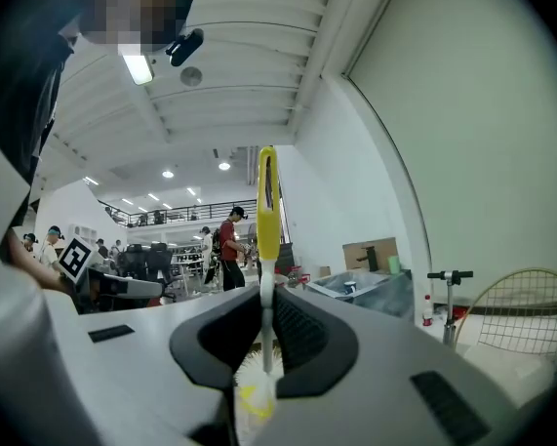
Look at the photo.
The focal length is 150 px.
I want the depth gap: how far behind the point at (321, 182) is the point at (218, 268)?
[A] 0.38 m [B] 0.24 m
[A]
I want the depth gap: how far behind the point at (397, 294) is the point at (219, 249)?
[A] 1.38 m [B] 2.67 m
[A]
I want the depth gap: how far behind the point at (342, 141) is the point at (345, 250)?
[A] 0.10 m [B] 0.20 m
[B]
Estimate how far from the lens the point at (325, 116) is.
[A] 1.31 m [B] 0.88 m
[A]
